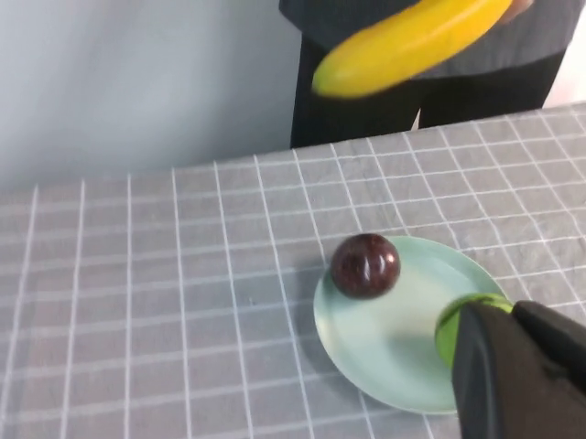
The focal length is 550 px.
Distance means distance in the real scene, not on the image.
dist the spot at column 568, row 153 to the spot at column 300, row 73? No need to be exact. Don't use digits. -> Three hundred sixty-nine millimetres
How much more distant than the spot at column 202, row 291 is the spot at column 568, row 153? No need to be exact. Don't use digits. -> One hundred sixty-three millimetres
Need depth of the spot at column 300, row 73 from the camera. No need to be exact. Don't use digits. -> Seven hundred ninety-four millimetres
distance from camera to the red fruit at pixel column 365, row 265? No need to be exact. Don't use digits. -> Five hundred eleven millimetres
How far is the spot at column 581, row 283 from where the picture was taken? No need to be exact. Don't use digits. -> Five hundred seventy-seven millimetres
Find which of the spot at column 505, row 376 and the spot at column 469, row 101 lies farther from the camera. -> The spot at column 469, row 101
